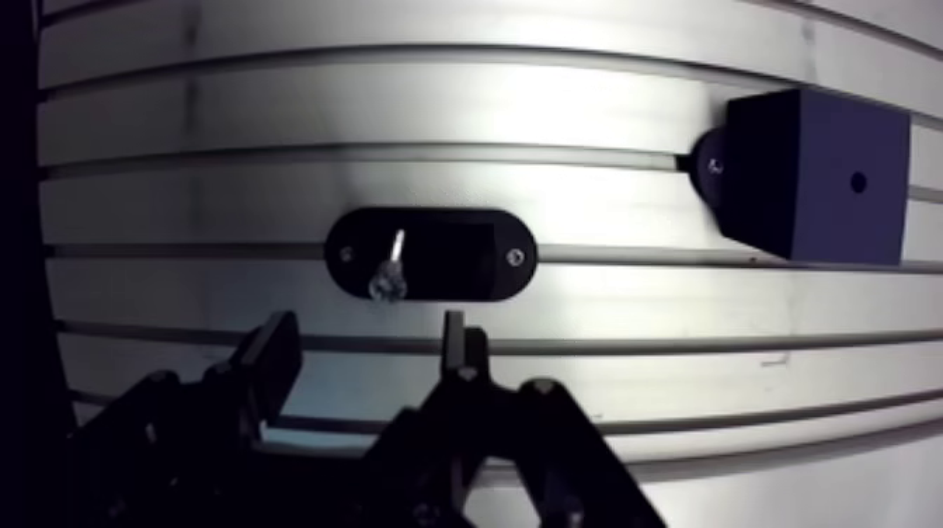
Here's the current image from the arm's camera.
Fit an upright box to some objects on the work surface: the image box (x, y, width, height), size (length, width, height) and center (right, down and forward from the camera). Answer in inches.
black box: [717, 88, 194, 177], [3.2, 2.9, 2.8], [6.6, -1.8, 9.0] in

